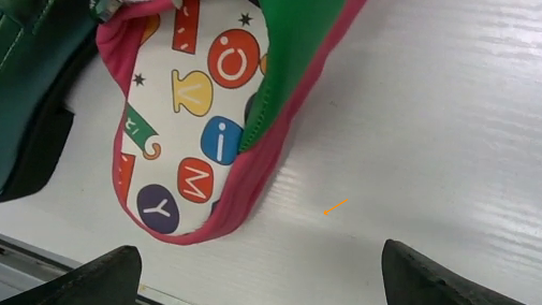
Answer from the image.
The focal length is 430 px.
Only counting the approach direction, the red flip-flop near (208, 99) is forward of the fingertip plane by 8 cm.
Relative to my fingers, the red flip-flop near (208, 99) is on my left.
